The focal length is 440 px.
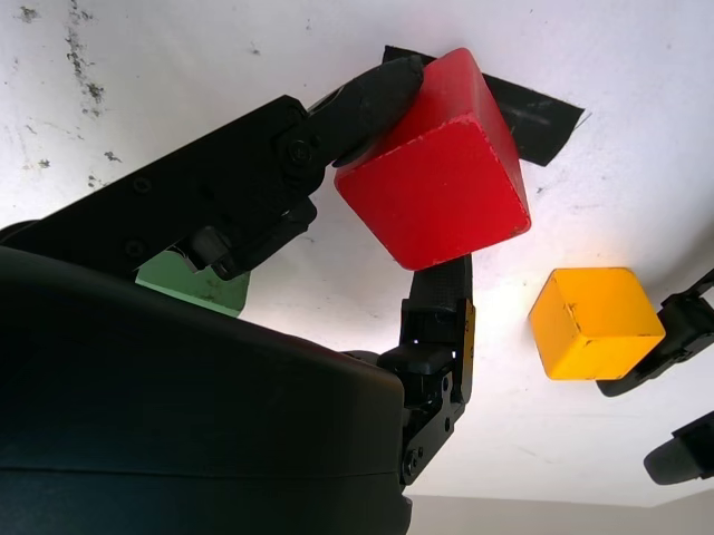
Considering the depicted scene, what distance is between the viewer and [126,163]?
19.2cm

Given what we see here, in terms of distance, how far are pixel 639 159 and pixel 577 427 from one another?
0.365m

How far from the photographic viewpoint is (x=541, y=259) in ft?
0.827

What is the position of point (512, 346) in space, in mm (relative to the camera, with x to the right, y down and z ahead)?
(110, 58, 329)

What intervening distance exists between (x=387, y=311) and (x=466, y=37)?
0.571 feet

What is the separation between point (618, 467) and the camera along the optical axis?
60.4 centimetres

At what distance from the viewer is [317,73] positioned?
0.537ft

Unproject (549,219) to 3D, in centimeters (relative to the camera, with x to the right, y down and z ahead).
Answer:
(9.5, -2.6, 22.8)

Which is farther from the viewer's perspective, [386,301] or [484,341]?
[484,341]

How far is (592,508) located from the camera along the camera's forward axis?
0.804m

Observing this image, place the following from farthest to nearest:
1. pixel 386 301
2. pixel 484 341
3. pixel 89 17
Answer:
1. pixel 484 341
2. pixel 386 301
3. pixel 89 17

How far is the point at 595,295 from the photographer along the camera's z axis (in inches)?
9.52

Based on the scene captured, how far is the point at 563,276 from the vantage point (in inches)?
9.95

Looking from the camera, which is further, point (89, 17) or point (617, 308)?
point (617, 308)

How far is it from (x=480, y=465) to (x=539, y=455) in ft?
0.250

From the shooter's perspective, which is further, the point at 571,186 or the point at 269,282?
the point at 269,282

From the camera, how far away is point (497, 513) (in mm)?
743

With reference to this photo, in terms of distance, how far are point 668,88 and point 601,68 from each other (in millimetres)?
32

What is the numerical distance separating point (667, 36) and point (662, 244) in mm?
126

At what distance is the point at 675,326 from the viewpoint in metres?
0.252

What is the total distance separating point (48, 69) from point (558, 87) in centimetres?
19.3

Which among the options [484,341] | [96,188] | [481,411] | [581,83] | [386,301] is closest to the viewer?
[581,83]

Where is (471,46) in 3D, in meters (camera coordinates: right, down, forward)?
(0.038, -0.081, 0.159)
